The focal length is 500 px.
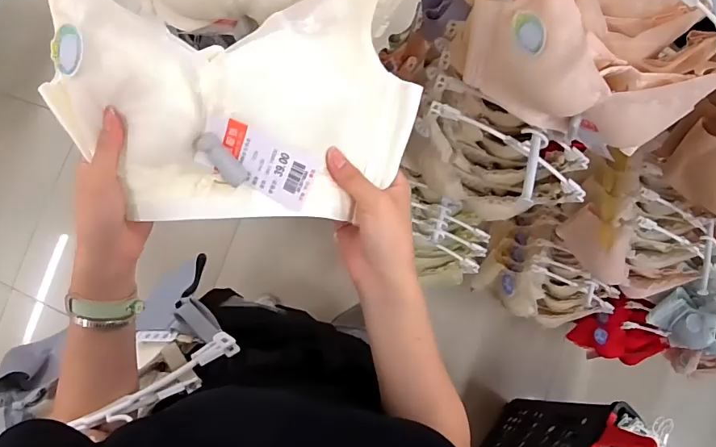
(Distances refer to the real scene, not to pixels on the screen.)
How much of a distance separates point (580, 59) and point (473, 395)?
1.307m

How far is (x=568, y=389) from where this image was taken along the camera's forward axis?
5.458 feet

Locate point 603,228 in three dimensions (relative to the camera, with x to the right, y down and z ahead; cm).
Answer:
(43.6, 1.3, 79.2)

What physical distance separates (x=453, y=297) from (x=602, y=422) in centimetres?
61.5

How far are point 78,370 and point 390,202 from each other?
297 mm

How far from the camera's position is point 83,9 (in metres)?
0.274

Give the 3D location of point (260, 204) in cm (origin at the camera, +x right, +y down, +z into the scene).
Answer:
(-7.2, -1.4, 36.6)

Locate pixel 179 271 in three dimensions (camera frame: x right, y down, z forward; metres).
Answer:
(-0.485, 0.136, 1.300)

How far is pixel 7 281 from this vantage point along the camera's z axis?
1266 millimetres

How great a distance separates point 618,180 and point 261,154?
69.6 centimetres

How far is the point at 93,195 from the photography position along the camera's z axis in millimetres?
324

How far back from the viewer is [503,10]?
46.0cm

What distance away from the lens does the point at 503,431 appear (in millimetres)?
1352

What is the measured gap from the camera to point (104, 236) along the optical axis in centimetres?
33.2

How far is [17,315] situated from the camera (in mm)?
1248

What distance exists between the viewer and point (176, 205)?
0.352 meters
